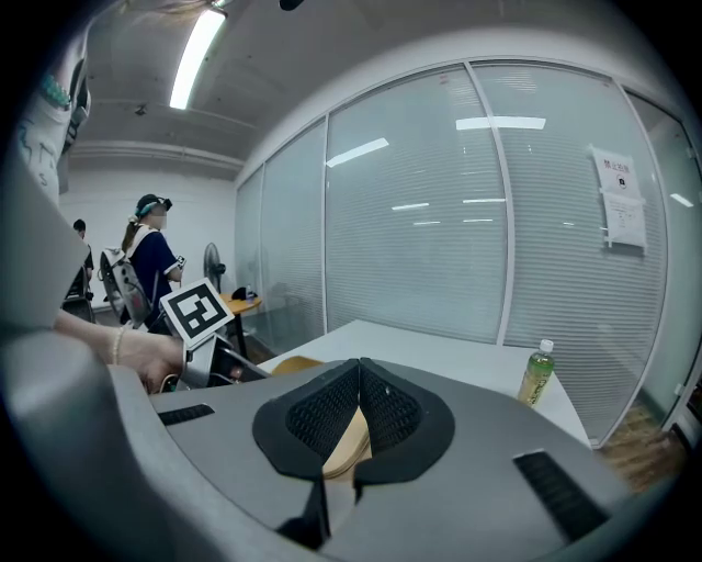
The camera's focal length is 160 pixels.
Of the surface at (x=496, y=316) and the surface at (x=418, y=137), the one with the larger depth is the surface at (x=418, y=137).
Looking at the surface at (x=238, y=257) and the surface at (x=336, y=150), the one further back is the surface at (x=238, y=257).
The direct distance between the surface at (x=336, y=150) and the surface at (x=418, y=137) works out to 59.8 cm.
